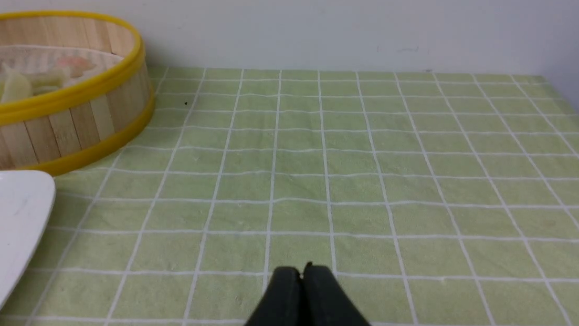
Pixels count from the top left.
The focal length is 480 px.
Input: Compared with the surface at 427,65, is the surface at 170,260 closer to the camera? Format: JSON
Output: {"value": true}
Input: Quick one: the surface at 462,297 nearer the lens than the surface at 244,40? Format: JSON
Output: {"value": true}
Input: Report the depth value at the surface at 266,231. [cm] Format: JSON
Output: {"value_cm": 35.9}
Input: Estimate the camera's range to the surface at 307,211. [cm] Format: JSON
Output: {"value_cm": 37.7}
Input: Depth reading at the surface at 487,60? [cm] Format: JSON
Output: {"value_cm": 59.6}
